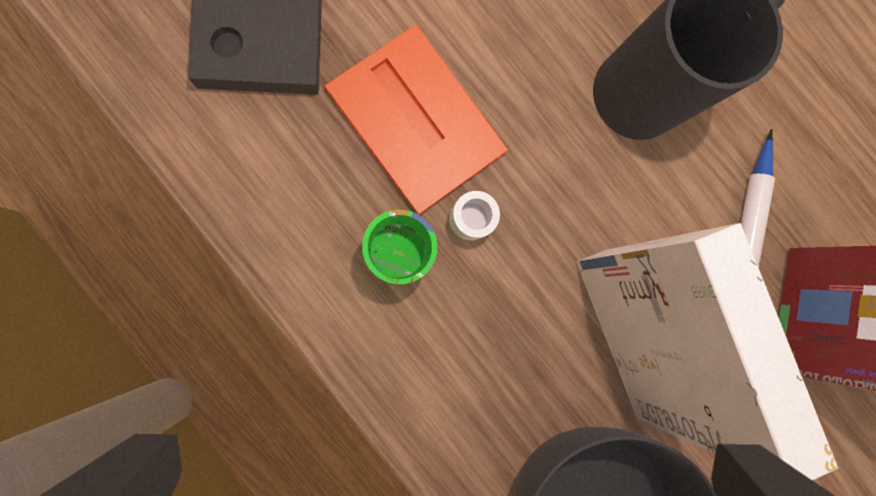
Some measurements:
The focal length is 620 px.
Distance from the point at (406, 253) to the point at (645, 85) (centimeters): 18.2
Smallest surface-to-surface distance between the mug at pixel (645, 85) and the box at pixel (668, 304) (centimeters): 8.3
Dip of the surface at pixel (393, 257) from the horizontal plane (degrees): 0
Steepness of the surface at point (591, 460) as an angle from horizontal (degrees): 0
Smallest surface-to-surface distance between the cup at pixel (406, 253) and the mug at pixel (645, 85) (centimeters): 15.2
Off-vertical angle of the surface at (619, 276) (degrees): 0
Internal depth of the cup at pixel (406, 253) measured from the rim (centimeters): 3.5
